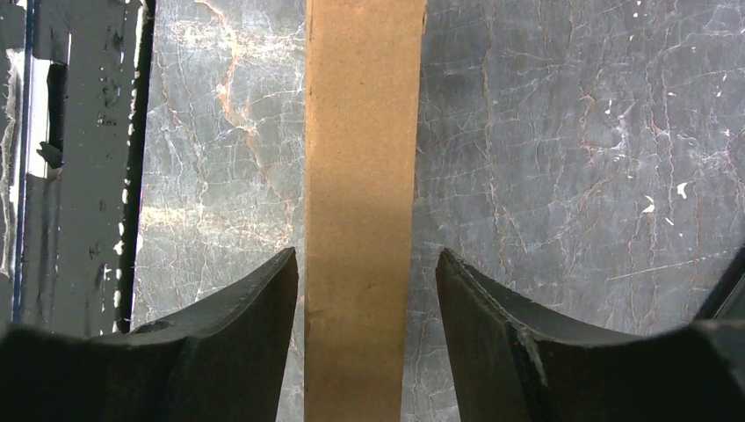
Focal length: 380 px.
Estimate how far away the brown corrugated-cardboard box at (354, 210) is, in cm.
10.6
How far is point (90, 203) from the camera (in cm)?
23.3
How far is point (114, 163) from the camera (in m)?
0.231
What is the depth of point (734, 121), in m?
0.249
